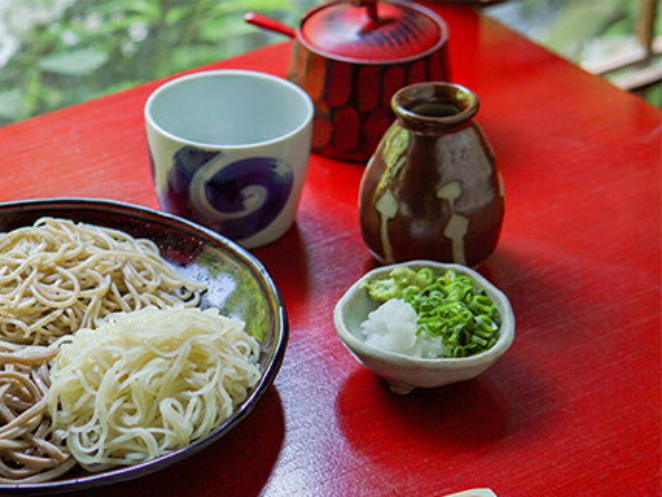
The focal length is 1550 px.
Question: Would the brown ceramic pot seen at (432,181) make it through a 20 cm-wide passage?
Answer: Yes

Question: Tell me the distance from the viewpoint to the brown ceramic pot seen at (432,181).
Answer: The camera is 72.9 cm from the brown ceramic pot seen at (432,181).

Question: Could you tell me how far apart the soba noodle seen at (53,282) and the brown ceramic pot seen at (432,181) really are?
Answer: 18.4 cm

